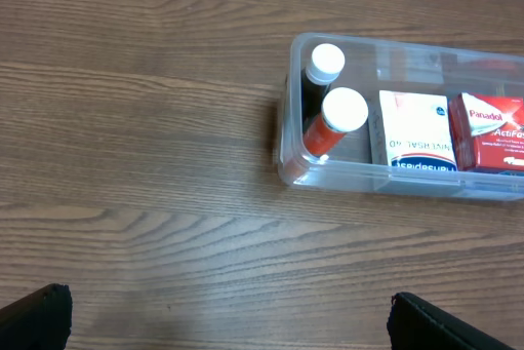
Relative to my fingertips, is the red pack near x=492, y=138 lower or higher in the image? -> Higher.
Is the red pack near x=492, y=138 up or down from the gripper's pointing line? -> Down.
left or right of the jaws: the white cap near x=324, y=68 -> Right.
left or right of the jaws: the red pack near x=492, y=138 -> Right.
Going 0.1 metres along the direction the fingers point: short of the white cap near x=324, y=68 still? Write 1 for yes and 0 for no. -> 1
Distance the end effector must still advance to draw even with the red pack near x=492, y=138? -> Approximately 0.256 metres.
